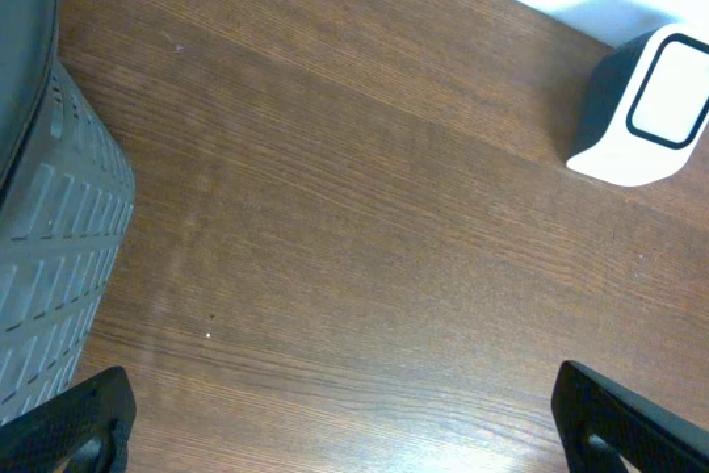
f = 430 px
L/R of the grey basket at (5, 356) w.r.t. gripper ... left
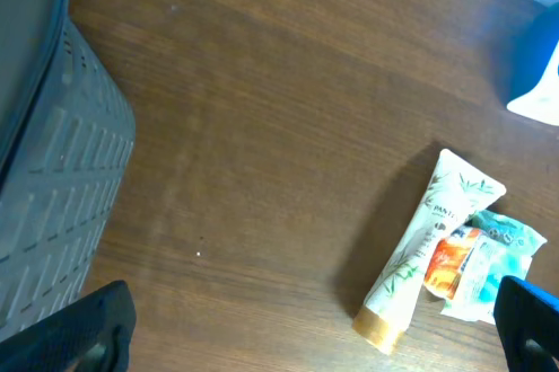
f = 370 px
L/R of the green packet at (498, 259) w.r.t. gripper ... right
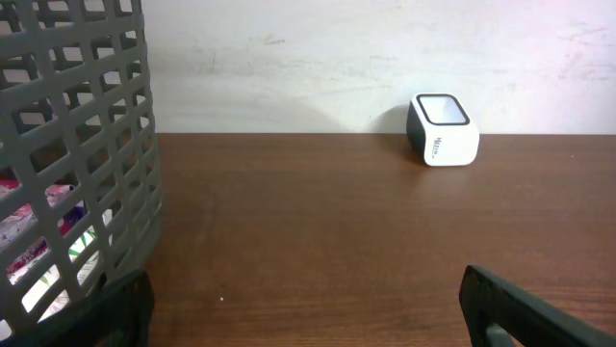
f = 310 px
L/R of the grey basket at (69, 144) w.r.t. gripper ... left
